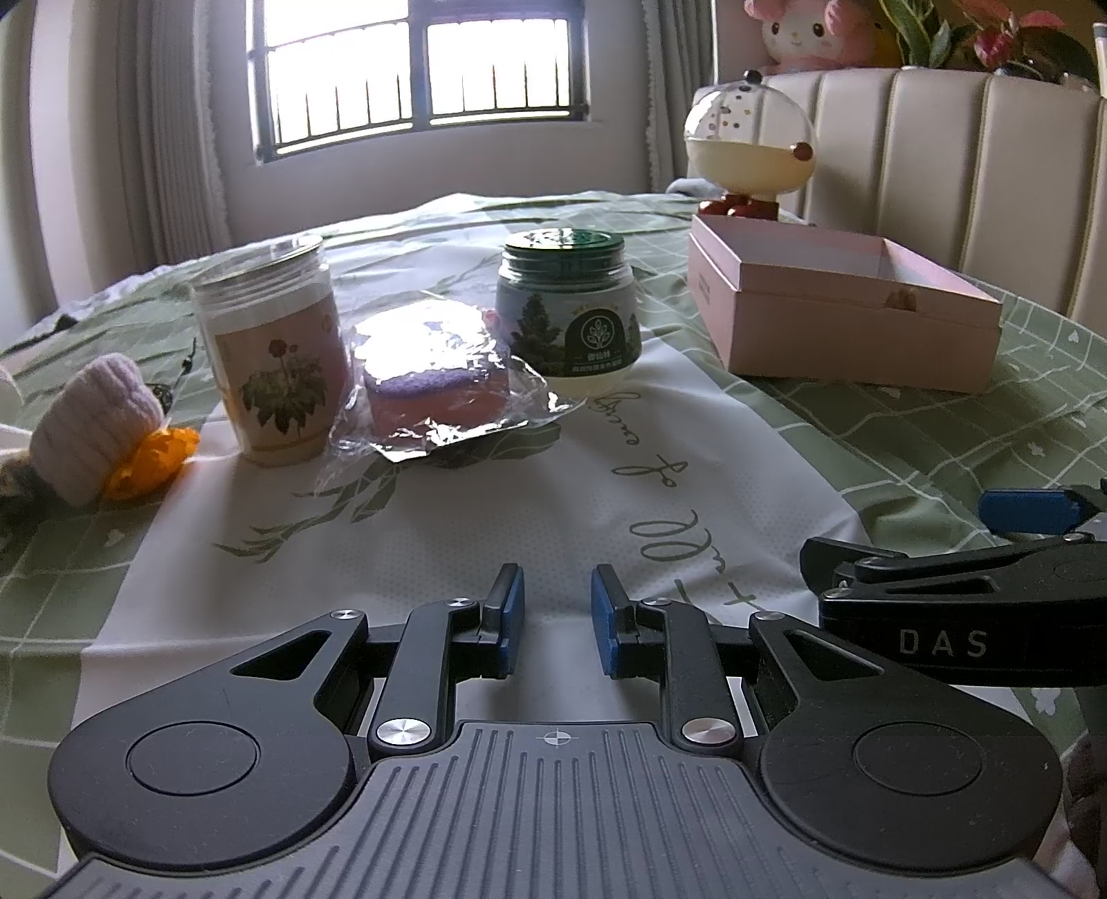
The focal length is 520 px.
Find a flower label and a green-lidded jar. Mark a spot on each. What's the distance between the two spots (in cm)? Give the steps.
Flower label: pixel (276, 353), depth ≈ 20.7 cm
Green-lidded jar: pixel (568, 312), depth ≈ 24.7 cm
Difference across the image ≈ 13.5 cm
Depth difference = 24.7 - 20.7 = 4.0 cm
Distance = √(difference across the image² + depth difference²) = √(13.5² + 4.0²) = 14.1 cm
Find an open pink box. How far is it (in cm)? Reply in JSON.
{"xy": [843, 304], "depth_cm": 25.1}
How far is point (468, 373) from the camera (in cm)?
20.9
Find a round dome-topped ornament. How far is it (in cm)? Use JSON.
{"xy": [751, 146], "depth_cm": 62.3}
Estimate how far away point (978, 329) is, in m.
0.240
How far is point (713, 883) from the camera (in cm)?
3.6
